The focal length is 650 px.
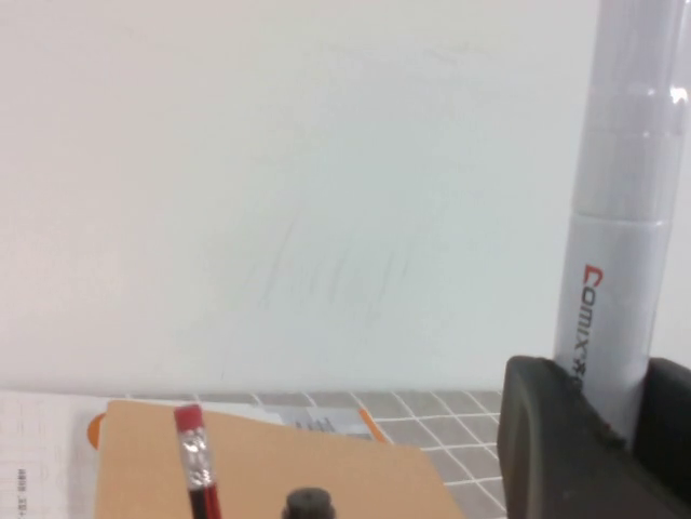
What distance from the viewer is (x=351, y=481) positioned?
42.2cm

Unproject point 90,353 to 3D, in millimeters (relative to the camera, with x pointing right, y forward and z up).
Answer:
(-164, 435, -56)

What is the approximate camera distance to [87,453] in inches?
14.99

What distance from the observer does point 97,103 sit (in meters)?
0.363

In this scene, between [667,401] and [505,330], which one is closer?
[667,401]

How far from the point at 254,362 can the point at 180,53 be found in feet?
0.763

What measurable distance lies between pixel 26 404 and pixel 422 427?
29.8 centimetres

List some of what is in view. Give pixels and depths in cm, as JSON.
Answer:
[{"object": "pen", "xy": [621, 249], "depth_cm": 9.4}, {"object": "white wall", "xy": [270, 184], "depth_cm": 43.6}]

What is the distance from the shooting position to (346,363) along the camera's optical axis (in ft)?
1.777

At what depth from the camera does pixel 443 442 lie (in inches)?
20.84

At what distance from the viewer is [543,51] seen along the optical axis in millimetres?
487

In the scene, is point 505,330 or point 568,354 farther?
point 505,330

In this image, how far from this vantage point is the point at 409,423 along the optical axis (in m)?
0.540

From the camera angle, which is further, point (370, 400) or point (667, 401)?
point (370, 400)

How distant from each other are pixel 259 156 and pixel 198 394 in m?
0.185

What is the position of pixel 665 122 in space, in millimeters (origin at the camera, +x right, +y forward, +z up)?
(45, 90, 20)

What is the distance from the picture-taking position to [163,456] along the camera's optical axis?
39.2 cm

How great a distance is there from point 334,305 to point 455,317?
0.125 m
